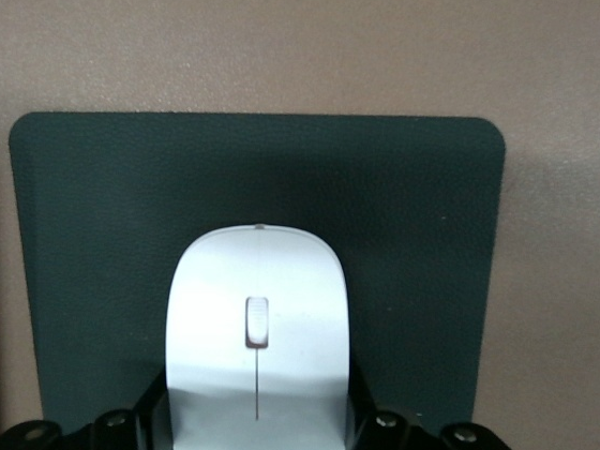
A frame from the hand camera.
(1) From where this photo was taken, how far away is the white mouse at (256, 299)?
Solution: 12.7 cm.
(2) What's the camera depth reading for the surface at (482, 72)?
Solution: 13.3 cm.
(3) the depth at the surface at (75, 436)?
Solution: 11.1 cm.
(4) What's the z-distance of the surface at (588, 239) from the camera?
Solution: 14.3 cm.
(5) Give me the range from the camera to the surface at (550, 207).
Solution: 14.1 cm.
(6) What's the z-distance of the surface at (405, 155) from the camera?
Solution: 13.6 cm.
